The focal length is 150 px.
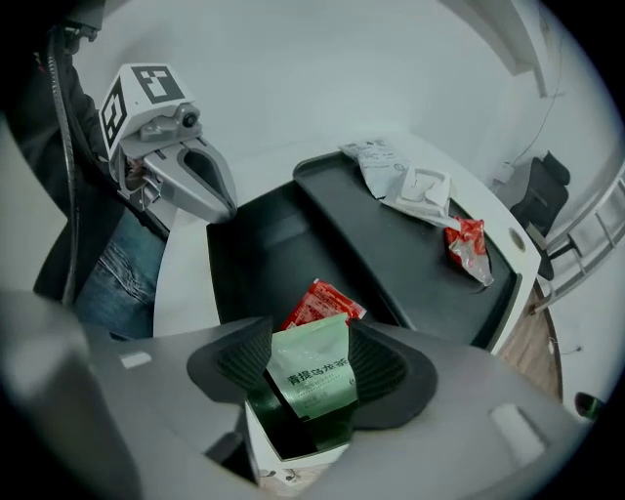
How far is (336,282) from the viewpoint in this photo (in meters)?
0.162

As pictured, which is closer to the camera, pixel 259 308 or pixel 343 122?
pixel 259 308

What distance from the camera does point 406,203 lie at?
118 mm

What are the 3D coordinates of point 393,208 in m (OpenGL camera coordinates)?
(0.080, 0.036, -0.128)

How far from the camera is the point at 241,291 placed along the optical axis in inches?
6.76

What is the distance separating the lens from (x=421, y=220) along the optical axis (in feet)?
0.389

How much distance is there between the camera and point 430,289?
8.7 cm

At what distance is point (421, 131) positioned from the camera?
1.442 ft

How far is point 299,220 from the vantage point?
0.210 meters

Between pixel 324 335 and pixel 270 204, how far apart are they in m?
0.161

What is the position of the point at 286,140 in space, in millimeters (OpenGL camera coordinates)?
(-67, 312, -375)

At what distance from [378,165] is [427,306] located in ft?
0.494

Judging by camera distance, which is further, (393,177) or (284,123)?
(284,123)

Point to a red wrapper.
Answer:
(468,249)

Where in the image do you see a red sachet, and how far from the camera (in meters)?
(322, 302), 0.143 meters

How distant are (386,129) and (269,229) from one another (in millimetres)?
562

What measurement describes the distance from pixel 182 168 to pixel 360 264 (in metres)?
0.180

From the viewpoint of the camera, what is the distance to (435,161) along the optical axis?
1.007ft

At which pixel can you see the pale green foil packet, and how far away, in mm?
[311,380], 107 mm

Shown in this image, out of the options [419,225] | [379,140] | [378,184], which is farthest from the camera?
[379,140]
